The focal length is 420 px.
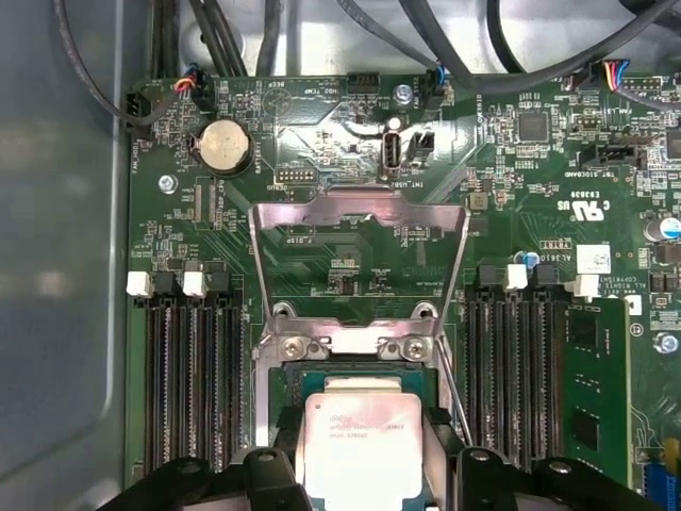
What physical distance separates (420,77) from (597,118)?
72mm

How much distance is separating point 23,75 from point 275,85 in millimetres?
84

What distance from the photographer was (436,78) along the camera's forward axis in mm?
151

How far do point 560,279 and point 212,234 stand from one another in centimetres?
13.8

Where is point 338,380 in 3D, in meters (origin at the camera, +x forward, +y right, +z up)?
(0.158, 0.000, -0.045)

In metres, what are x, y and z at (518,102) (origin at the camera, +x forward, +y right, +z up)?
(0.168, 0.072, 0.063)

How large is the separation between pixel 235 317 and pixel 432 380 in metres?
0.08

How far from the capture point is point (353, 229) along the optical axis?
6.56 inches

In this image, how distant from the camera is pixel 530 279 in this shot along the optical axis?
155 millimetres

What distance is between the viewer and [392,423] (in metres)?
0.15

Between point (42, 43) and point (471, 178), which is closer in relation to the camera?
point (42, 43)

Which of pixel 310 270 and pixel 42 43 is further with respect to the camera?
pixel 310 270

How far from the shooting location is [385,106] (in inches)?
6.65

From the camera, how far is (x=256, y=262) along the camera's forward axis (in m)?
0.17

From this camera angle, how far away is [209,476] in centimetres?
10.1

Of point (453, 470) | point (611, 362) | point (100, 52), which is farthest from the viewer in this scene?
point (100, 52)

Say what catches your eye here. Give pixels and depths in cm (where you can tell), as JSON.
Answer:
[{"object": "cpu cover", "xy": [361, 213], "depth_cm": 16.6}, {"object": "thin wire locking lever", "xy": [452, 389]}]

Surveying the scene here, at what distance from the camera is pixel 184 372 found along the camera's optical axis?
0.16 metres
